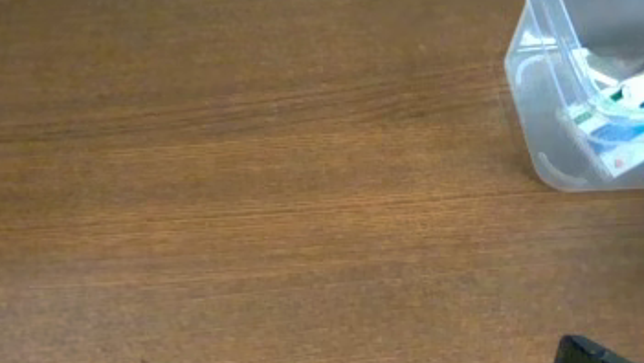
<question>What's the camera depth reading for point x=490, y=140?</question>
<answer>Roughly 40.0 cm.</answer>
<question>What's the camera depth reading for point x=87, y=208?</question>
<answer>Roughly 36.8 cm.</answer>
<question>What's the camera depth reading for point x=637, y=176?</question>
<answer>Roughly 37.5 cm.</answer>
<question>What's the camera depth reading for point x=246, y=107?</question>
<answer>Roughly 40.7 cm.</answer>
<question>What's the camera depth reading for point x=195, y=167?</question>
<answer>Roughly 38.3 cm.</answer>
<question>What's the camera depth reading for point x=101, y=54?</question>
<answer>Roughly 42.6 cm.</answer>
